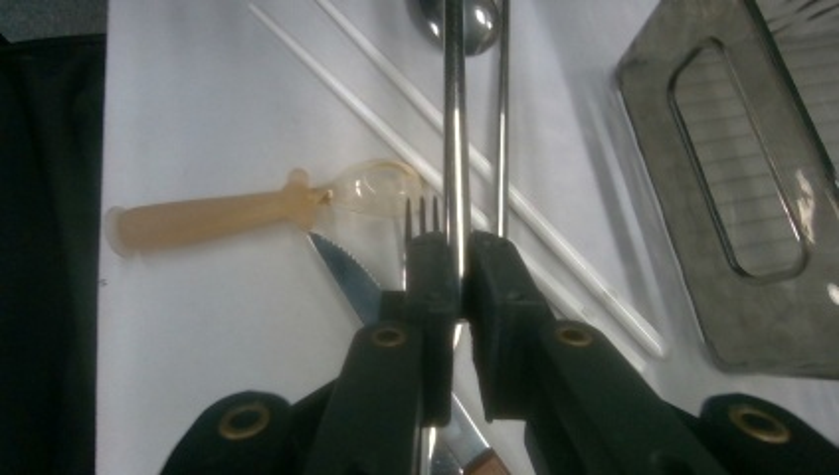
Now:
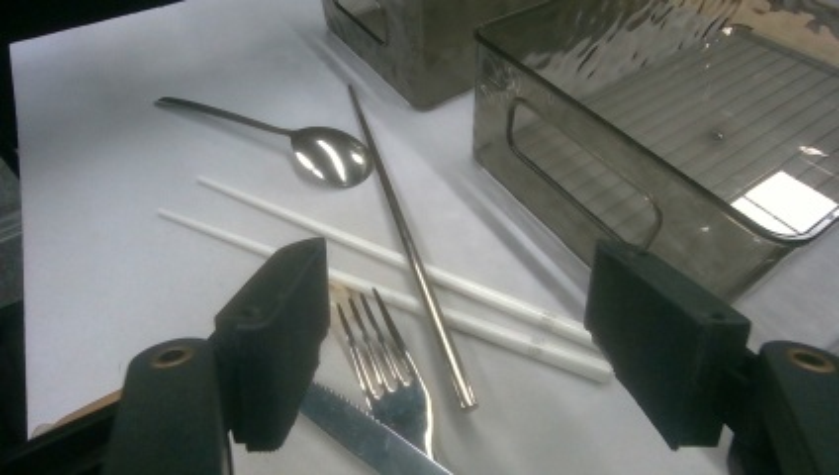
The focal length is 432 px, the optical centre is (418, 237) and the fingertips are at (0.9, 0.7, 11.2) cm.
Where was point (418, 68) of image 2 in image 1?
out of view
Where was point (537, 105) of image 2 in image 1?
[735, 60]
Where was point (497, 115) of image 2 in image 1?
[674, 41]
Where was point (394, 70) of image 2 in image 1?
out of view
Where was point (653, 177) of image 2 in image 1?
[828, 216]
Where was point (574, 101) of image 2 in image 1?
[788, 78]
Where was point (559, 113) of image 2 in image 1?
[757, 81]
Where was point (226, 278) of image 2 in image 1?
[303, 114]
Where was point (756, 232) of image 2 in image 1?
out of view
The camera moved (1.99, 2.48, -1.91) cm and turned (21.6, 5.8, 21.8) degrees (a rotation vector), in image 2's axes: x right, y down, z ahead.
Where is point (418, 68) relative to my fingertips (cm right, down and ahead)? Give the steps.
In image 1: out of view, so can't triangulate
Depth ≈ 26.4 cm
Right of the camera = (x - centre x) × depth / focal length = (418 - 418) × 26.4 / 432 = 0.0 cm
Down from the camera = (y - centre y) × depth / focal length = (68 - 237) × 26.4 / 432 = -10.3 cm
From the fingertips = (right, down, depth) - fingertips = (0.0, -10.3, 26.4) - (0.9, 0.7, 11.2) = (-0.9, -11.0, 15.2) cm
Is that point where the fingertips would close? no
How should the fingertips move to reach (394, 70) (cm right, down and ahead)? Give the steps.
In image 1: out of view, so can't triangulate
Depth ≈ 28.6 cm
Right of the camera = (x - centre x) × depth / focal length = (394 - 418) × 28.6 / 432 = -1.6 cm
Down from the camera = (y - centre y) × depth / focal length = (70 - 237) × 28.6 / 432 = -11.1 cm
From the fingertips = (right, down, depth) - fingertips = (-1.6, -11.1, 28.6) - (0.9, 0.7, 11.2) = (-2.5, -11.8, 17.4) cm
Is that point where the fingertips would close? no
